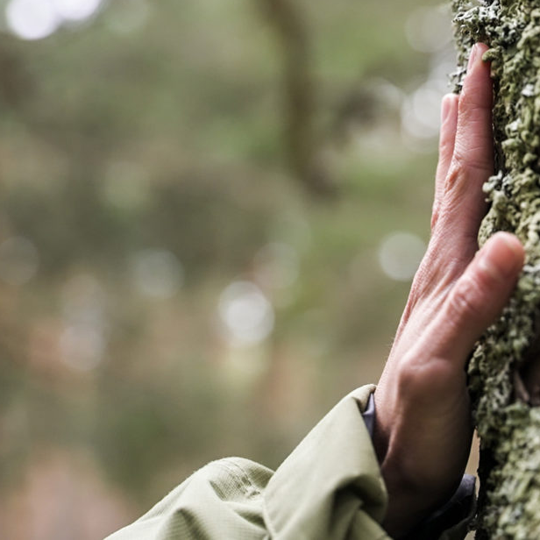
Tell me the distance from the camera to the jacket cuff at (444, 514). Report lengths in mm.
=> Roughly 975 millimetres.
